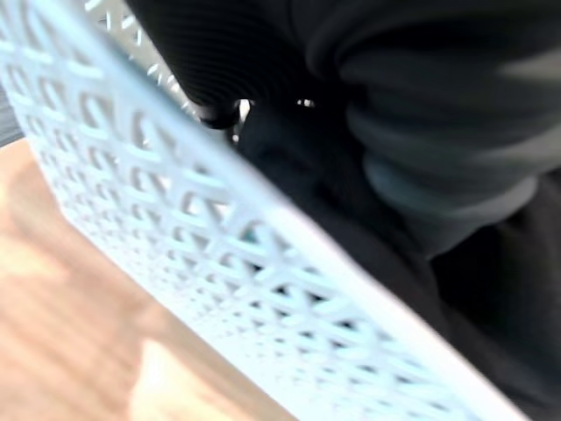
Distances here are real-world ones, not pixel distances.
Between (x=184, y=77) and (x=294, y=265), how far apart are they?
0.248ft

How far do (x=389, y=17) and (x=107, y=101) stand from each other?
10.9cm

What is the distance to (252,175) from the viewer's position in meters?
0.096

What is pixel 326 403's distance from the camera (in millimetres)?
169

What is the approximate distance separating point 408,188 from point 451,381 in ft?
0.285

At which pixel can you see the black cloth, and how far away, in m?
[421, 131], 0.057 m

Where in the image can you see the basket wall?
[201, 237]

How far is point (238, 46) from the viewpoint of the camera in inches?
2.62

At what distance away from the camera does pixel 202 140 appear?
97 millimetres

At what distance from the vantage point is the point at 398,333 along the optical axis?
3.95 inches

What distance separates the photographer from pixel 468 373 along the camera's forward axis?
10.4 cm

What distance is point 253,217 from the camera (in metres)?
0.103

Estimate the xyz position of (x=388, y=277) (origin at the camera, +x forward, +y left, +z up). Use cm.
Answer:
(8.5, -3.2, -1.9)

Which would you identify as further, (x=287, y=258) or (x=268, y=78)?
(x=287, y=258)

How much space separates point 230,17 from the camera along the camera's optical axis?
0.061m

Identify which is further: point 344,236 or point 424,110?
point 344,236

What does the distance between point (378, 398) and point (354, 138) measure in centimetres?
13.6

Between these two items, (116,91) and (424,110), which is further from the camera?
(116,91)

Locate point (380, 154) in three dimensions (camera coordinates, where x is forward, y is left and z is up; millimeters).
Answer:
(66, -23, 16)
